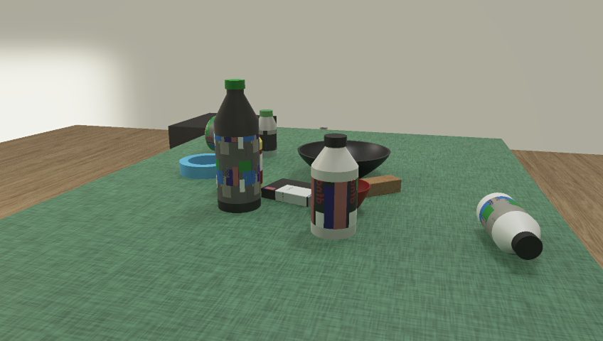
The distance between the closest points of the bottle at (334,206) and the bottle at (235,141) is 108 millimetres.
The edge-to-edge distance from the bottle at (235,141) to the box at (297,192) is 15 millimetres.
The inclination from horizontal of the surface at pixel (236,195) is 90°.
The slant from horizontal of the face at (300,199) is 89°.
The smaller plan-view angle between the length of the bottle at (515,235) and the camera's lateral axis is 84°.
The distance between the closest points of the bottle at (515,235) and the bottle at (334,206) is 166 millimetres.
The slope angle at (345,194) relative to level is 90°.
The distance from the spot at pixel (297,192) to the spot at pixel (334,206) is 152 millimetres.
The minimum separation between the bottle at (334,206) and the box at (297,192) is 64 millimetres.
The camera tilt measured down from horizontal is 16°.
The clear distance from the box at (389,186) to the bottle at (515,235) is 172 millimetres.
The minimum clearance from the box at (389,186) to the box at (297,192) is 54 millimetres.
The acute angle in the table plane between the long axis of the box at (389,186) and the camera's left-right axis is 25°.
